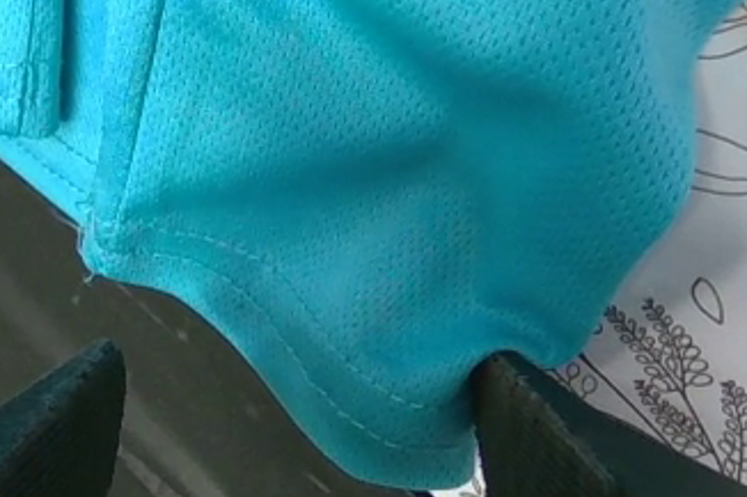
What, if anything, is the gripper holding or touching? The right gripper finger is touching the lower edge of a turquoise piece of fabric.
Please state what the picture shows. The picture shows a turquoise mesh-like fabric with a stitched hem near two dark gripper fingers, above a dark surface and a white surface printed with plant drawings.
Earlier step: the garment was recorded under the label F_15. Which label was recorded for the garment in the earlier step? The garment was recorded under the label F_15.
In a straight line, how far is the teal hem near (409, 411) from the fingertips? 21 millimeters
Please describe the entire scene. A turquoise, perforated piece of fabric with stitched edges fills much of the view, and two dark gripper fingers are visible at the bottom. Beneath the fabric there is a dark surface on the left and a white surface with black line drawings of plants on the right.
